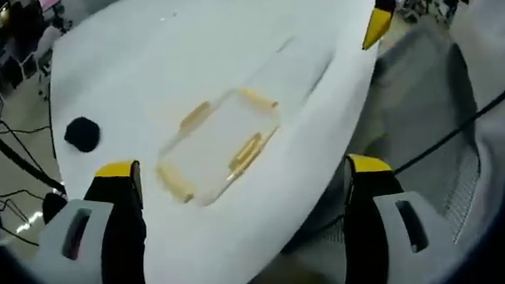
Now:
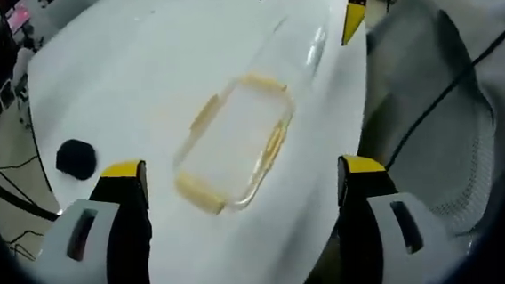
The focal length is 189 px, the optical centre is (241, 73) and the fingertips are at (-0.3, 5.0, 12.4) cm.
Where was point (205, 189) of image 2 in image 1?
[179, 180]
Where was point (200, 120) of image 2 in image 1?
[190, 120]
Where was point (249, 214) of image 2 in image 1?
[215, 209]
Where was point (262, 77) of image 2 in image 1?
[255, 93]
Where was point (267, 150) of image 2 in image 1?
[237, 158]
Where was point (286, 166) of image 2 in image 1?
[260, 174]
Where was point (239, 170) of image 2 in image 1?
[213, 170]
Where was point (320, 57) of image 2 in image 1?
[319, 79]
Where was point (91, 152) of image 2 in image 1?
[96, 130]
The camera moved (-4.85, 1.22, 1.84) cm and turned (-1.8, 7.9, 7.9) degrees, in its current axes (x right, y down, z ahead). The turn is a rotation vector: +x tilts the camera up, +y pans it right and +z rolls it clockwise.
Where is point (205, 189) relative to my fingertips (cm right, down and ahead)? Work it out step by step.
Match in image 1: (179, 180)
Lens distortion: too large to triangulate
Estimated depth ≈ 19.0 cm
Right of the camera ≈ -4.3 cm
Down from the camera ≈ 13.6 cm
From the fingertips = (right, down, depth) - fingertips = (-4.3, 13.6, 19.0) - (-0.3, 5.0, 12.4) = (-4.0, 8.6, 6.6) cm
Would the fingertips close on that exact spot? no
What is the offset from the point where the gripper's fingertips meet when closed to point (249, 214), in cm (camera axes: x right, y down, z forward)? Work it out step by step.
Match in image 1: (215, 209)
Lens distortion: too large to triangulate
Estimated depth ≈ 16.8 cm
Right of the camera ≈ 0.8 cm
Down from the camera ≈ 15.6 cm
From the fingertips = (right, down, depth) - fingertips = (0.8, 15.6, 16.8) - (-0.3, 5.0, 12.4) = (1.1, 10.6, 4.4) cm
Would the fingertips close on that exact spot? no
